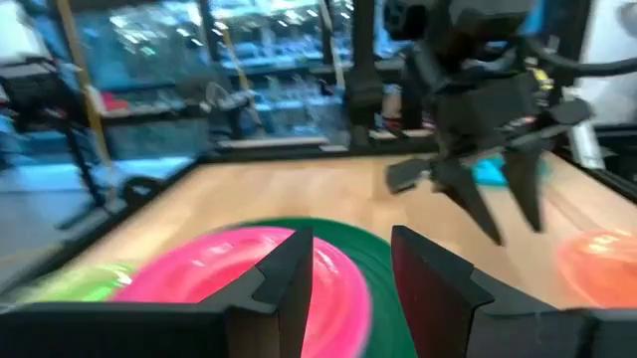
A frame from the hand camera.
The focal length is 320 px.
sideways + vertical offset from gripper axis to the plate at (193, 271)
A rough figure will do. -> You'd move 0.12 meters to the left and 0.11 meters down.
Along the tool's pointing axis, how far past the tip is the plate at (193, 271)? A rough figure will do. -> About 0.13 meters along the axis.
